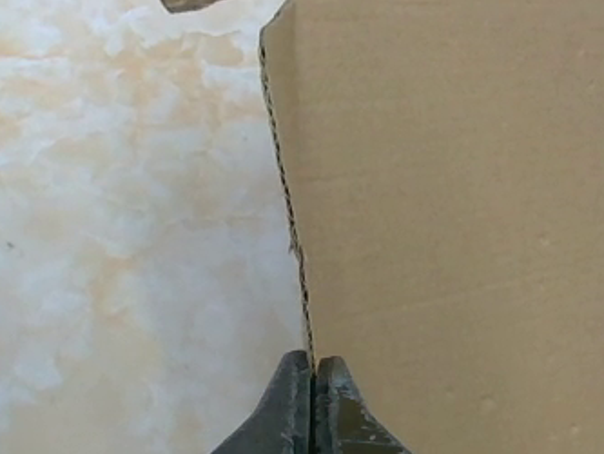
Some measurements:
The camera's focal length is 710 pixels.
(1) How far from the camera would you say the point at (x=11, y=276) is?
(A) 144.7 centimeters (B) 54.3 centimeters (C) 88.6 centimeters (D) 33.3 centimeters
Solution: D
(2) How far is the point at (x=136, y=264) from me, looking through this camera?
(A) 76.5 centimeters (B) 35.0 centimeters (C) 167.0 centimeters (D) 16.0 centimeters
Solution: B
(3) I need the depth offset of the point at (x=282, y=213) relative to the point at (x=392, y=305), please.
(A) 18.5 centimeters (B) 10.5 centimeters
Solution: A
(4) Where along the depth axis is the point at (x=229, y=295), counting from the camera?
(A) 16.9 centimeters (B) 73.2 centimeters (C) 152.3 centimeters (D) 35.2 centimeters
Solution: D
